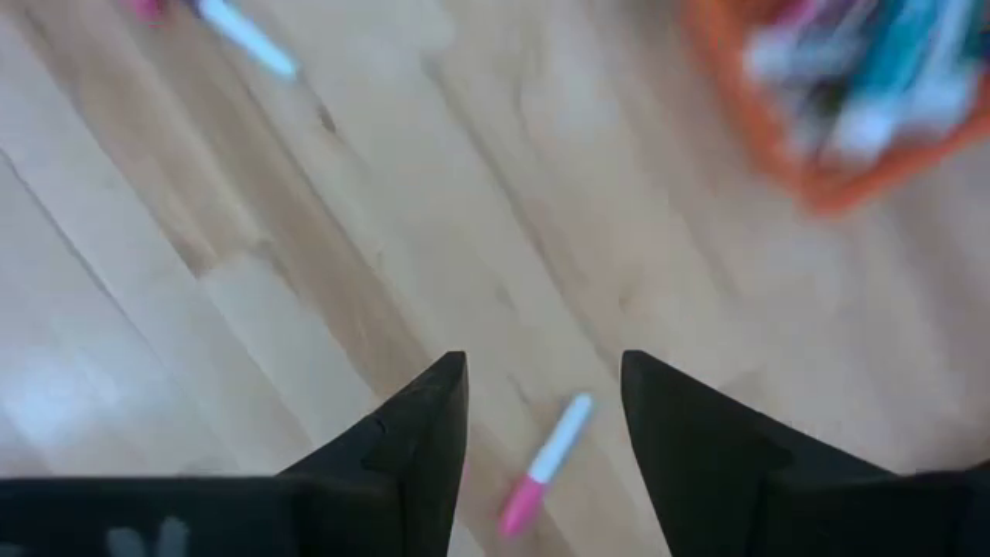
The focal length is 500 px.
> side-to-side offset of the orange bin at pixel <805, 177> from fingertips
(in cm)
My estimate is 10.6 cm to the right.
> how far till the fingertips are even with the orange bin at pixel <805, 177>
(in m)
That'd be 0.094 m.
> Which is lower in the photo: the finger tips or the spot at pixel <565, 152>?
The finger tips are lower in the photo.
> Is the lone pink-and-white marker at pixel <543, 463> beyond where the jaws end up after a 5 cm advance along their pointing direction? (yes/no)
yes
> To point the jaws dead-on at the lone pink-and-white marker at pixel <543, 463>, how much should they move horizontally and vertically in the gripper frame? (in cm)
It's 1.4 cm to the right and 12.4 cm down in the gripper's frame.
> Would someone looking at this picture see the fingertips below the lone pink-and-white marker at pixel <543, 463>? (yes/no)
No.
